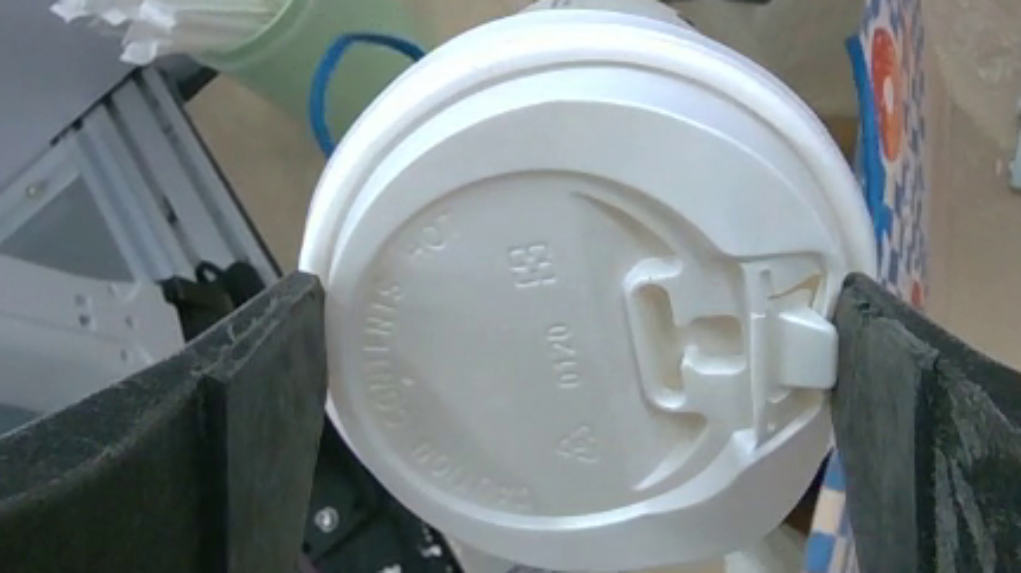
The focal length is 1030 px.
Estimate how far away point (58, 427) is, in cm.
8.9
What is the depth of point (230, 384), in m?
0.103
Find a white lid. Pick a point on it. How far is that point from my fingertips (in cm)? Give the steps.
Where the fingertips would meet: pixel (578, 290), depth ≈ 15.0 cm
White lid: pixel (588, 221), depth ≈ 13.8 cm
Forward = object depth − fingertip depth = 13.8 − 15.0 = -1.2 cm
Right of the fingertips ≈ 0.1 cm
Down from the fingertips ≈ -1.0 cm
Total distance = √(forward² + right² + down²) = √((-1.2)² + 0.1² + (-1.0)²) = 1.6 cm
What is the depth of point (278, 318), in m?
0.121
